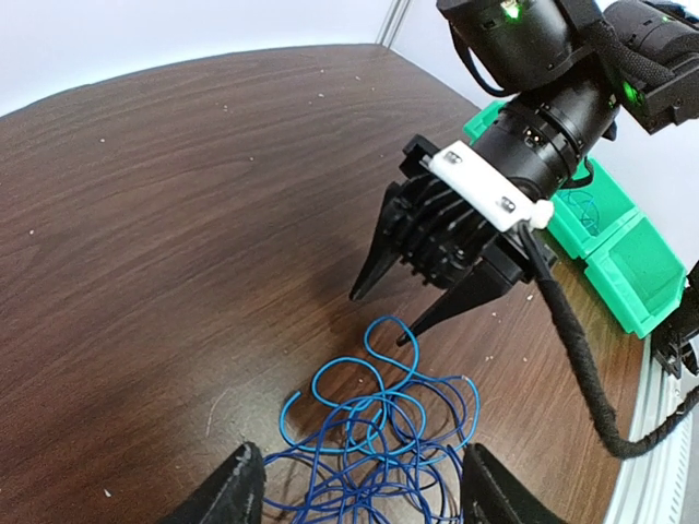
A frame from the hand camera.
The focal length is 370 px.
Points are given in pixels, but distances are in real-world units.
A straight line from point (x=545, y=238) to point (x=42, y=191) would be 0.54 metres long.
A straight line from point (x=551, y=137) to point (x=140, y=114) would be 0.38 metres long.
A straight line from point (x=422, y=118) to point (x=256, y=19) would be 0.31 metres long.
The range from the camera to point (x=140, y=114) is 0.32 metres.
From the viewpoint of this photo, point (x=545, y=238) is 0.43 metres away.
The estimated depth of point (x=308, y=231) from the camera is 0.30 metres.
